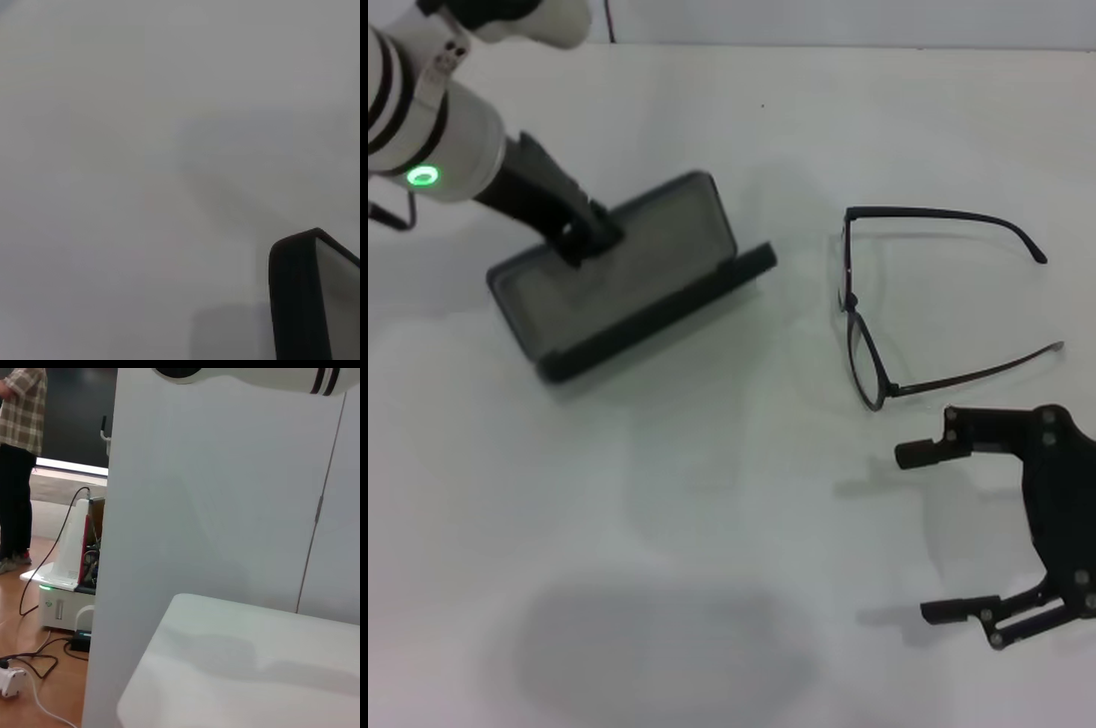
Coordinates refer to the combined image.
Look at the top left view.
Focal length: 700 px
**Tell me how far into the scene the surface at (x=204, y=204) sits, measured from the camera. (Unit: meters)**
approximately 0.289 m

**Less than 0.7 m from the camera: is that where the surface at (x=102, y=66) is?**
yes

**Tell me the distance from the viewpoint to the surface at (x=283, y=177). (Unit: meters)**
approximately 0.292 m

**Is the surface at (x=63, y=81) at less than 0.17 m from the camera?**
no

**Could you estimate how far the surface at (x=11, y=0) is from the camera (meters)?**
approximately 0.351 m

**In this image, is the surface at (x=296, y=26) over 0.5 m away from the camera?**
no

